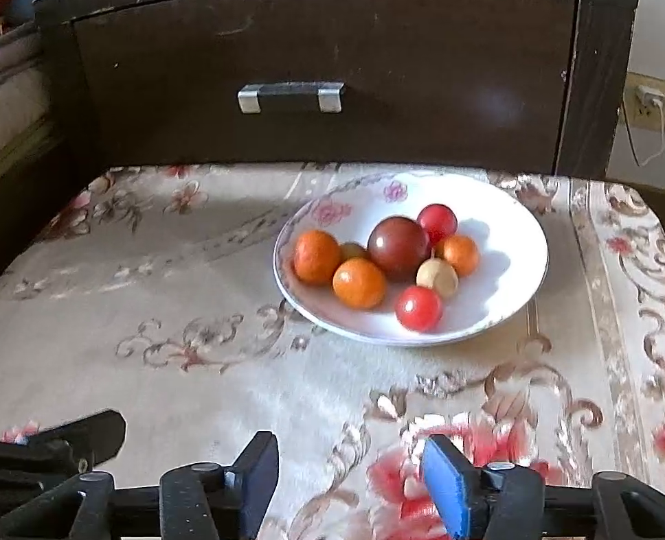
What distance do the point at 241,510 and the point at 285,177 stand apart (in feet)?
1.31

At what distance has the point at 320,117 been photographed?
1.439 feet

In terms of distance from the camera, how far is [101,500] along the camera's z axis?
0.243 feet

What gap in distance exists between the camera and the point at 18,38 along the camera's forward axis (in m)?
0.44

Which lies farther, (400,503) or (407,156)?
(407,156)

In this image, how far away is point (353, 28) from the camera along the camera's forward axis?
1.252 ft

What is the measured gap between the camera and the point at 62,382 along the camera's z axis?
31.9 centimetres

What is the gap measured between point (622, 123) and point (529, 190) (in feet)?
1.54

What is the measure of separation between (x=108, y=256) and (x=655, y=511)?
1.457ft

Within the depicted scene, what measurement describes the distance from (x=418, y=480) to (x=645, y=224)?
0.31 metres

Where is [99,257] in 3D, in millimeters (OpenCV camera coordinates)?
(-210, -15, 426)

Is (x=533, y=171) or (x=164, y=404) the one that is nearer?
(x=164, y=404)

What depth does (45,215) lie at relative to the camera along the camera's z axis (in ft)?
1.64

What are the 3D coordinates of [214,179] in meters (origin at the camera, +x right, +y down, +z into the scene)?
(-0.114, -0.089, 0.480)

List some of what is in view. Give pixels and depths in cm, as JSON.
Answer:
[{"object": "white bowl", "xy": [497, 222], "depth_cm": 36.4}, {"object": "tabletop", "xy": [229, 387], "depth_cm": 30.7}, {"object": "dark nightstand", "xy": [325, 44], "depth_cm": 39.5}]

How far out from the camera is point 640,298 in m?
0.32

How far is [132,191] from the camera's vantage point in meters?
0.49

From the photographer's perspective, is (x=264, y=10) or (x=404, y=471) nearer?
(x=404, y=471)
